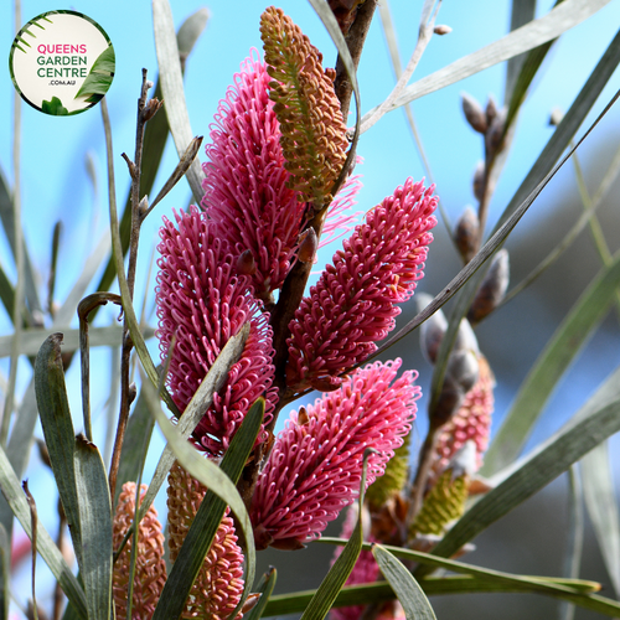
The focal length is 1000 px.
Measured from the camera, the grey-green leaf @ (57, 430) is twenty-one centimetres away.
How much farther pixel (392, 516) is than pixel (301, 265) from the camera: twelve centimetres.
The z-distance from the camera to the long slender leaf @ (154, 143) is twenty-nine centimetres.
